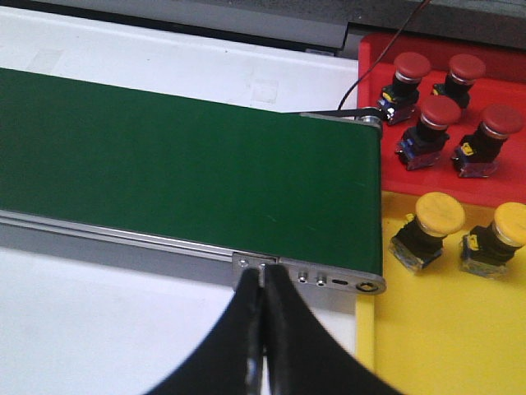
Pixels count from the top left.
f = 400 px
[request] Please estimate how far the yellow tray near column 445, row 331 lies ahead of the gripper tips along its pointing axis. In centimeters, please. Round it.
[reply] 17 centimeters
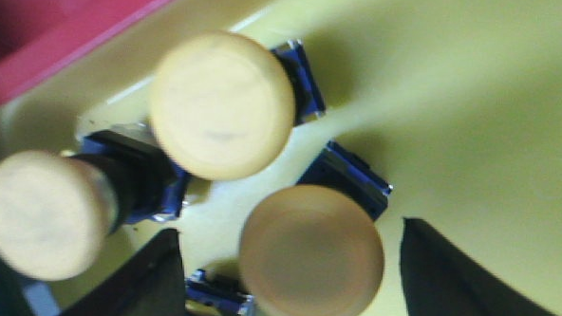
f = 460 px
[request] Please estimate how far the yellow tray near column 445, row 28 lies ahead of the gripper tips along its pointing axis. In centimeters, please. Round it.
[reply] 8 centimeters
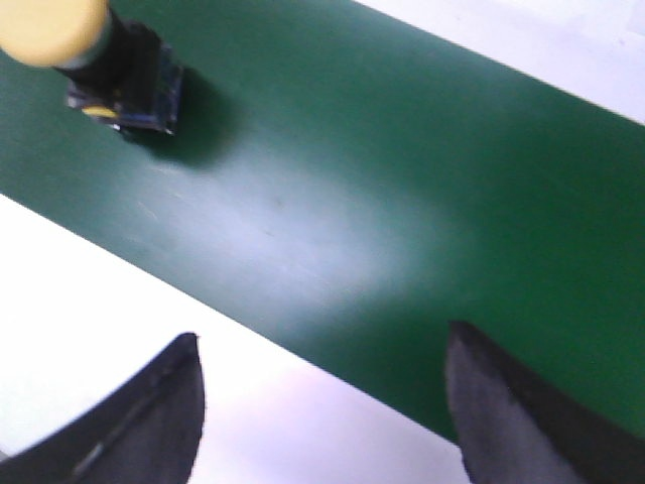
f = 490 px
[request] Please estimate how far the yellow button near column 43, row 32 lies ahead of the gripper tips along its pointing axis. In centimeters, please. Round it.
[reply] 6 centimeters
